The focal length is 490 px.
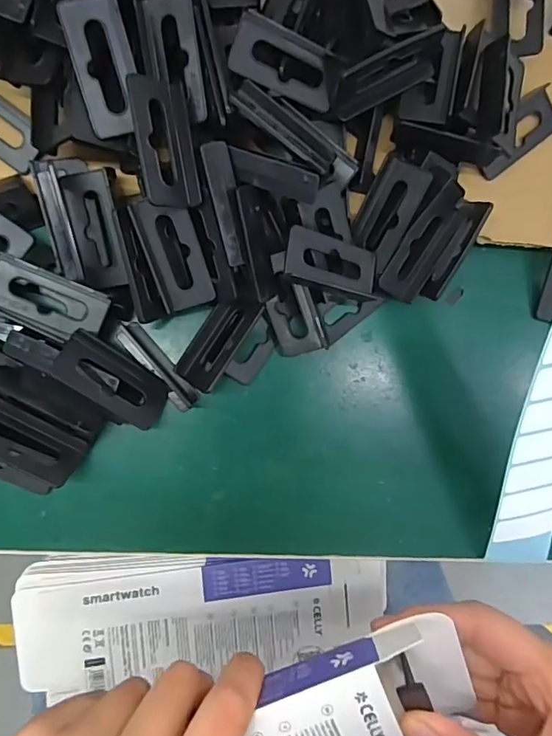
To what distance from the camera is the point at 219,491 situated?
230mm

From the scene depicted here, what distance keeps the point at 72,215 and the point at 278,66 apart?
0.105m

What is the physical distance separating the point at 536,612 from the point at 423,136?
117.3 centimetres

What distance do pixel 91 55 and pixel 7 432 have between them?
0.153 metres

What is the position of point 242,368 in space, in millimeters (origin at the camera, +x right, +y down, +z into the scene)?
(-16, 0, 230)

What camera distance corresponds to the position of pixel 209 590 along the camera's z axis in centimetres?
33.1

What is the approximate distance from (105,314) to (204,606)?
22.4 centimetres

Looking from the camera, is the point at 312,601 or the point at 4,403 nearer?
the point at 4,403

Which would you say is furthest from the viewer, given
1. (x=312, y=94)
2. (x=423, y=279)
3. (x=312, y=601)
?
(x=312, y=601)

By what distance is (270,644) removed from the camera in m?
0.337

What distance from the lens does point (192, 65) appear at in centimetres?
18.8

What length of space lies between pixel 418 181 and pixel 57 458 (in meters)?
0.193

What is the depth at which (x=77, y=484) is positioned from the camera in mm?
224

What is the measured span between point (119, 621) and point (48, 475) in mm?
170

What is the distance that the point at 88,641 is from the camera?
32.3 centimetres

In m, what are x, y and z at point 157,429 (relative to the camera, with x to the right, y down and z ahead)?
(-0.056, 0.029, 0.231)

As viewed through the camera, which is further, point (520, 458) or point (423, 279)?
point (423, 279)

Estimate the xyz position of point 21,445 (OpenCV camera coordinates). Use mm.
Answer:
(-108, 33, 206)

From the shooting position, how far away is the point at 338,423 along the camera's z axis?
243 mm

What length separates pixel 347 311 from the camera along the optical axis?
0.775ft

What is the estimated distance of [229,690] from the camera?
18.5 centimetres

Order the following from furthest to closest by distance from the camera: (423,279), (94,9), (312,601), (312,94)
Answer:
(312,601) > (423,279) > (312,94) > (94,9)

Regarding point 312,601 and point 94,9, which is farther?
point 312,601
